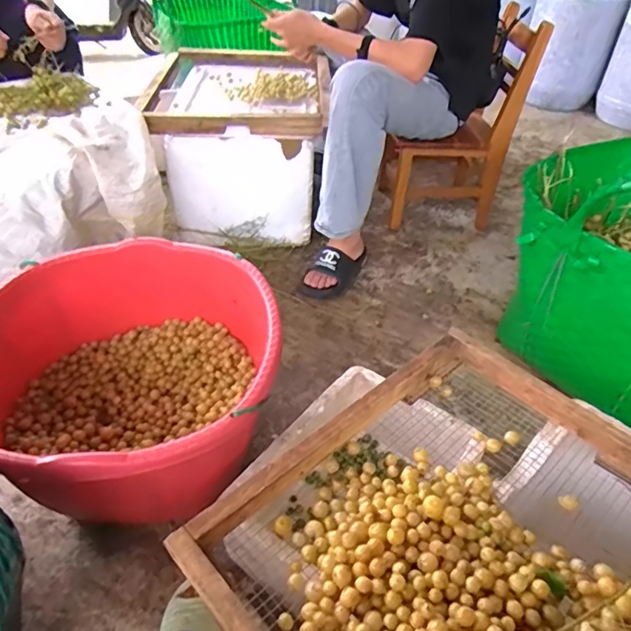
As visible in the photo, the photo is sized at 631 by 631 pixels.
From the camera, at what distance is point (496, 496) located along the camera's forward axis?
559mm

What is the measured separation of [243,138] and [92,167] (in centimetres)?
34.6

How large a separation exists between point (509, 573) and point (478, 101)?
1.199 m

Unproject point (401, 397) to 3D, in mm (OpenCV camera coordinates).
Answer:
(109, 103, 654)

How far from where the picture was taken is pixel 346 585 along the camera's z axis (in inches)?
18.38

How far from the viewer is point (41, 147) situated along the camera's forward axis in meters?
1.113

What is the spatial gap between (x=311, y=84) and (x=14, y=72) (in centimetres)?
82.0

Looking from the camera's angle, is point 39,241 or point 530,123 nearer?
point 39,241

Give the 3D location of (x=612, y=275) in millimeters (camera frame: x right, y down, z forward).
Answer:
(458, -61, 800)

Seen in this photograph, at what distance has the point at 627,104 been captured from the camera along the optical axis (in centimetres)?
204.2

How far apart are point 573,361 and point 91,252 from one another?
870 mm

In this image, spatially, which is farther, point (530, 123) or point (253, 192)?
point (530, 123)

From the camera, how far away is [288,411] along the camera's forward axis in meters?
1.029

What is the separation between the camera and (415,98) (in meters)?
1.149

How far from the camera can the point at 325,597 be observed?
1.519 feet

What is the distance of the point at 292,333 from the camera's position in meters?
1.190

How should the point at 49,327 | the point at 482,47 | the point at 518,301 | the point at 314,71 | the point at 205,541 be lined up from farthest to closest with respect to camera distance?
the point at 314,71 → the point at 482,47 → the point at 518,301 → the point at 49,327 → the point at 205,541

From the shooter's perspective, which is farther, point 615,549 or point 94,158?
point 94,158

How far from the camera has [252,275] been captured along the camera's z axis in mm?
880

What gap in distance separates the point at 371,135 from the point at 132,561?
89.9cm

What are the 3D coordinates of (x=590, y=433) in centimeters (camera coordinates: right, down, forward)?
(32.3, 13.9, 60.9)

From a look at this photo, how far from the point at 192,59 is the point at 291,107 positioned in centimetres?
43.6

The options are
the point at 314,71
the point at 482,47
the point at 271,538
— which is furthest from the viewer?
the point at 314,71
